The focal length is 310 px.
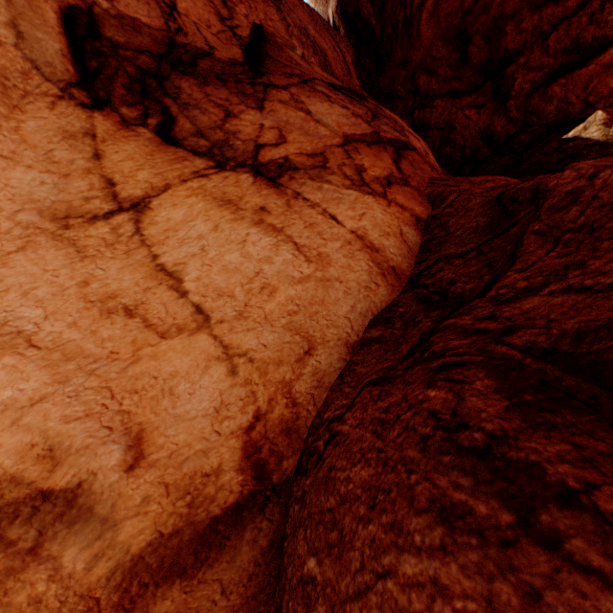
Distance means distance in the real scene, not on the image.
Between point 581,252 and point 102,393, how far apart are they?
3863 millimetres

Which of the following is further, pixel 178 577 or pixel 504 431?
pixel 178 577

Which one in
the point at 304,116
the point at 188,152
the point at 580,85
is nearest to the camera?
the point at 188,152

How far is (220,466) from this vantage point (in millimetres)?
2928

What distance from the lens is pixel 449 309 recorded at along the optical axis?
2.68 meters

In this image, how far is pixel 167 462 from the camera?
2.79m

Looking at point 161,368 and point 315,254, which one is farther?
point 315,254

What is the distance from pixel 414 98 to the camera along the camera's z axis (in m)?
11.9

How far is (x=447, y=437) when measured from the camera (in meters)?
1.57

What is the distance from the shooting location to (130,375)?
281 cm

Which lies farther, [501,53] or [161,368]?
[501,53]

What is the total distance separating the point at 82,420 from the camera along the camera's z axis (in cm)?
262

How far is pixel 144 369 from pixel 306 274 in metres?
1.89

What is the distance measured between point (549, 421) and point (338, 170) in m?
3.86

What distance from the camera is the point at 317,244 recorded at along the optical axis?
360 cm

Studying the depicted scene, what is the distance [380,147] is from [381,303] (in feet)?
9.71

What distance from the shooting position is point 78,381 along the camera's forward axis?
105 inches

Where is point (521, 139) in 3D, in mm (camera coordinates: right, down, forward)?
(7312, -5683, 10422)

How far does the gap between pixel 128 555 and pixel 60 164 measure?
3.99 metres

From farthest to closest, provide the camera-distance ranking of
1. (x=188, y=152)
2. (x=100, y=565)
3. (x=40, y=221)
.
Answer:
(x=188, y=152) → (x=40, y=221) → (x=100, y=565)

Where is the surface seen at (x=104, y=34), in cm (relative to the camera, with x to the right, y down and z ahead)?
(-269, -362, 409)

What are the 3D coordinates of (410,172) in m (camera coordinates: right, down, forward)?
(1.71, -2.20, 5.05)

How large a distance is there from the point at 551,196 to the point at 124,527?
4443 mm
